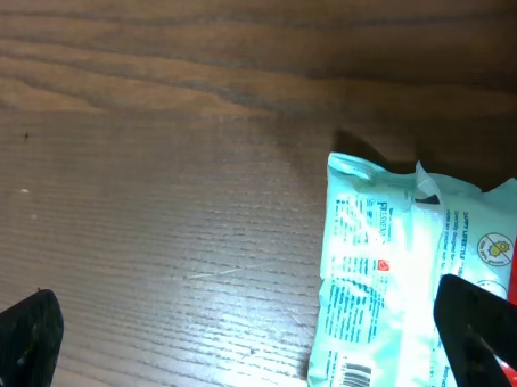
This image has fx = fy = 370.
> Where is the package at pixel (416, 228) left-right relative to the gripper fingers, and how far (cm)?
Right 7.4cm
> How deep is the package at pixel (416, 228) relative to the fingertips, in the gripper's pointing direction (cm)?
6.0cm
